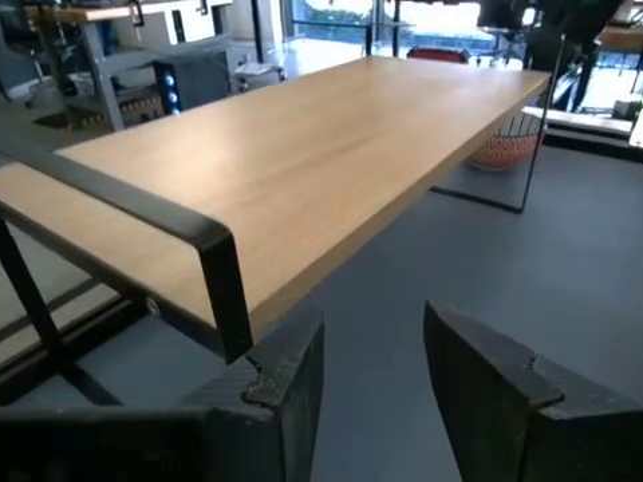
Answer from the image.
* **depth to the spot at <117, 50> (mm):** 2913
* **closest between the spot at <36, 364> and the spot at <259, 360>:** spot at <259, 360>
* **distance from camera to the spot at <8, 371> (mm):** 300
